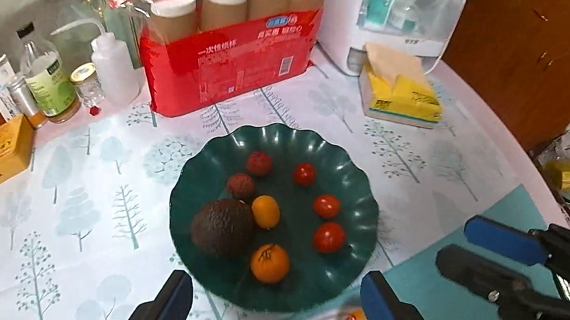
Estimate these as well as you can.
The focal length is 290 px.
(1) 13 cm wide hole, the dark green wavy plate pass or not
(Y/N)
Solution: N
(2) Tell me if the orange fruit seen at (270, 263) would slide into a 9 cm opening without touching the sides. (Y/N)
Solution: Y
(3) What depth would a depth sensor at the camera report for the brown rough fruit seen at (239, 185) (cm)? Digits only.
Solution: 32.2
